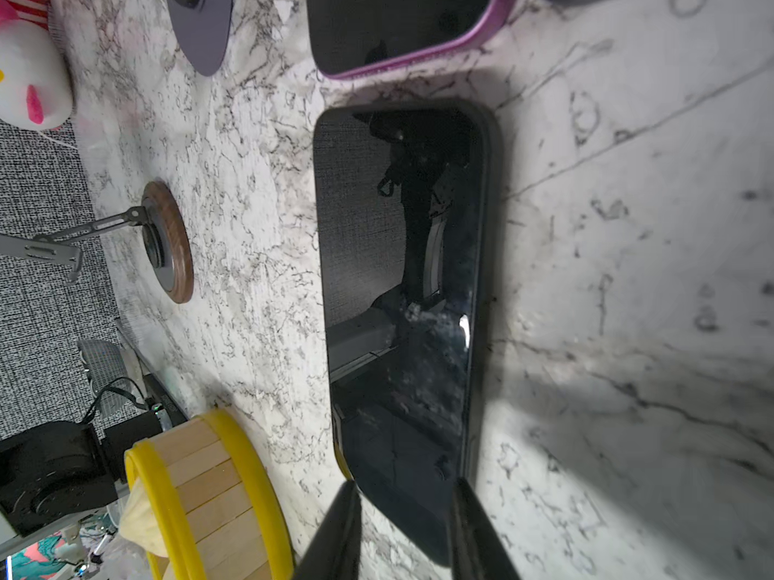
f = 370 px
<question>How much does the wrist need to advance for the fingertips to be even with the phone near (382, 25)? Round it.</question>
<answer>6 centimeters</answer>
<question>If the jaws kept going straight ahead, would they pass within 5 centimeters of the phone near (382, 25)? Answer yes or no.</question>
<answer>No</answer>
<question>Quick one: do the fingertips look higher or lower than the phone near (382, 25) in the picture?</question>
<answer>Lower</answer>
